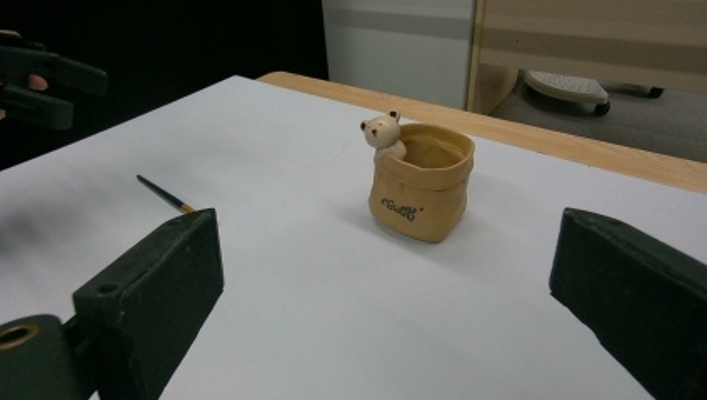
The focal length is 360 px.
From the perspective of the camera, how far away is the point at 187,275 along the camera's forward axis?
0.235 feet

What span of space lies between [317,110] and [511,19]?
1105mm

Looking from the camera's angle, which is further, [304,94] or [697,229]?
[304,94]

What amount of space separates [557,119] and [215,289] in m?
1.884

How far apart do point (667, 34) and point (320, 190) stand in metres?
1.265

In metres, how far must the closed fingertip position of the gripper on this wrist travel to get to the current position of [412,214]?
0.181

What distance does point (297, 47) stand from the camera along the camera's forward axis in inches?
62.96

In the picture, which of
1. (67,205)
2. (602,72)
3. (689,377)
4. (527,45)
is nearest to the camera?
(689,377)

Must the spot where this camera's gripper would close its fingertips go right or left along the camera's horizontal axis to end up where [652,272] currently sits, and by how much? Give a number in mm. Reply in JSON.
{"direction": "right", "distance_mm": 46}

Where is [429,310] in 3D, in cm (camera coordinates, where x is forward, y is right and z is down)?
(25.6, 5.4, 7.9)

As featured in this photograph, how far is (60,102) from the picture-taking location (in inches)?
10.96

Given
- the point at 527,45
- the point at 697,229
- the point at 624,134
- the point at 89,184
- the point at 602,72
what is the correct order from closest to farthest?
the point at 697,229 < the point at 89,184 < the point at 602,72 < the point at 527,45 < the point at 624,134

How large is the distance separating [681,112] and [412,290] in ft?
6.518

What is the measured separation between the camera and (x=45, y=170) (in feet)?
1.528

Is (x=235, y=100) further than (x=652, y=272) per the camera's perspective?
Yes

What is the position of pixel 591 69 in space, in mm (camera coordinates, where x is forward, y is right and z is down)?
(1225, 812, -445)

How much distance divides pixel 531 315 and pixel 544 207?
122 millimetres

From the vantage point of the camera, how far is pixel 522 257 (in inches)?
11.24

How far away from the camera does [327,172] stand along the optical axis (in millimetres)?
406

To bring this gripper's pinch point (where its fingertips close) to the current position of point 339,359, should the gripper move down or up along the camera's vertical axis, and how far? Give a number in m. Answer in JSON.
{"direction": "down", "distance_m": 0.096}

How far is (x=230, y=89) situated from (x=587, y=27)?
46.06 inches

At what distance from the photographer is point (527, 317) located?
24.4 centimetres

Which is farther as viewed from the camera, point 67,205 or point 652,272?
point 67,205

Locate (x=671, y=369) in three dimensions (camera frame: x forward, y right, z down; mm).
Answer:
(64, 56, 30)

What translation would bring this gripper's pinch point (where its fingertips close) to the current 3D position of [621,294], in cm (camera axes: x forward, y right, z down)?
(-4.0, 4.5, 1.2)

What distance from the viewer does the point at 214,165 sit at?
0.439 meters

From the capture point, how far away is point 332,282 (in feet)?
0.928
